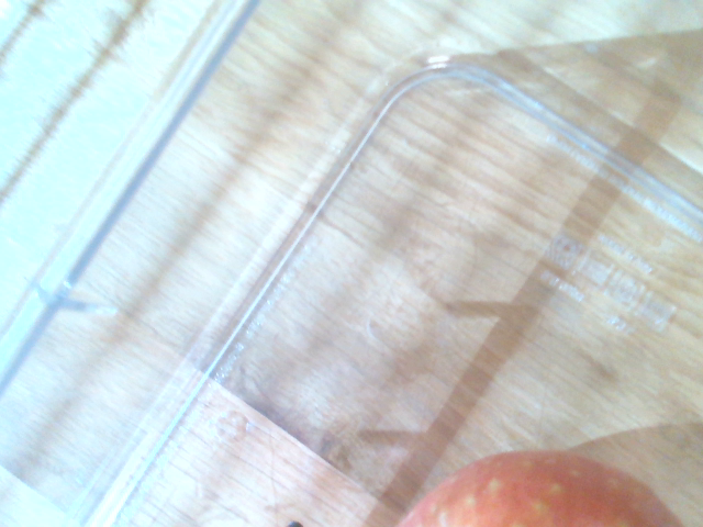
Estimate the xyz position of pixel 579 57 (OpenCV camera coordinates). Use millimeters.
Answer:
(88, -78, 261)

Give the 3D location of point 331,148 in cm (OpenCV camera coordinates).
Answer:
(-0.9, -4.3, 26.4)

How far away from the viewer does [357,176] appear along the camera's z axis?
0.866 feet

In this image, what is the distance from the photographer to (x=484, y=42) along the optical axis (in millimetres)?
262

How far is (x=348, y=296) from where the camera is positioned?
0.26m

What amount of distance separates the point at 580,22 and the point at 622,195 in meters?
0.07

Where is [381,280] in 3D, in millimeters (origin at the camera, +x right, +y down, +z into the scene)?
(11, 9, 264)

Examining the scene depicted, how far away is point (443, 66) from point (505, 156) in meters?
0.04

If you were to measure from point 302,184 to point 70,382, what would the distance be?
0.399 ft

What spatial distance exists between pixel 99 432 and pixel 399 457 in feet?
0.39

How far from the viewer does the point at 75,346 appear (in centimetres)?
26.8

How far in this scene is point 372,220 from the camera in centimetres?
26.4

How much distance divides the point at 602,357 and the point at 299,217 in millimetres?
130

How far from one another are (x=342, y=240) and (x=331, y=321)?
32 millimetres

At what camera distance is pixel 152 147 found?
0.875 feet

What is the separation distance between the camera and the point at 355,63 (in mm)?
264

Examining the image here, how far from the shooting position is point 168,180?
0.875ft

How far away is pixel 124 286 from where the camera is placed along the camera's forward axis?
0.27m
